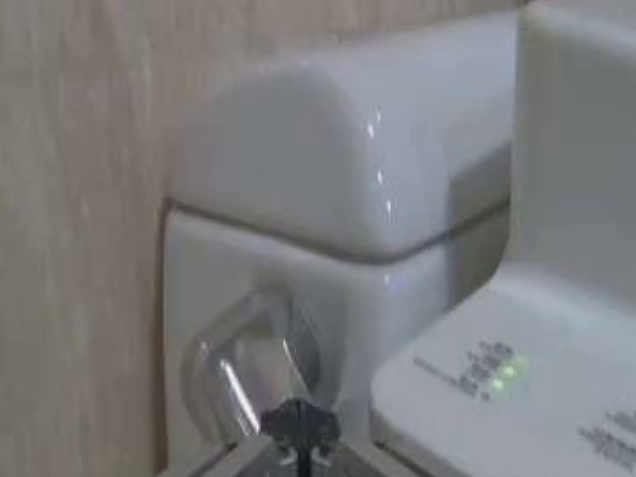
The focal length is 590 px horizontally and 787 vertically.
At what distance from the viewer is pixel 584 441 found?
5.91 inches

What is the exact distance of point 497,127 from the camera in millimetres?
284

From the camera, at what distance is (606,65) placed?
193 mm

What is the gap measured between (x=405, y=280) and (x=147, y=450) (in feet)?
0.634

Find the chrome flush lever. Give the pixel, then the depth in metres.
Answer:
(248, 371), 0.224 metres

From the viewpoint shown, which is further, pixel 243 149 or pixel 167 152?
pixel 167 152

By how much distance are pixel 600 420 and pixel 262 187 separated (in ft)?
0.530

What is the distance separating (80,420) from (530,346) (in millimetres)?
237

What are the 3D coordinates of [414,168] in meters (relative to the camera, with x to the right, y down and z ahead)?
(0.038, -0.021, 0.238)

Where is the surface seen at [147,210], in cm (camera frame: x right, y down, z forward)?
(-10.1, -1.2, 33.9)

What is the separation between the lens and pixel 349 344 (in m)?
0.238

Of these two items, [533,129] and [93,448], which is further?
[93,448]

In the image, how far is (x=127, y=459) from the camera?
0.335 m

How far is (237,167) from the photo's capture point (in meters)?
0.284

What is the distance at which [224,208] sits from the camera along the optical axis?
293 mm

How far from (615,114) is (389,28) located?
1.127 feet

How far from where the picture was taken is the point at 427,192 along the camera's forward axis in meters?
0.243

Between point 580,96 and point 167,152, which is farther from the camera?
point 167,152
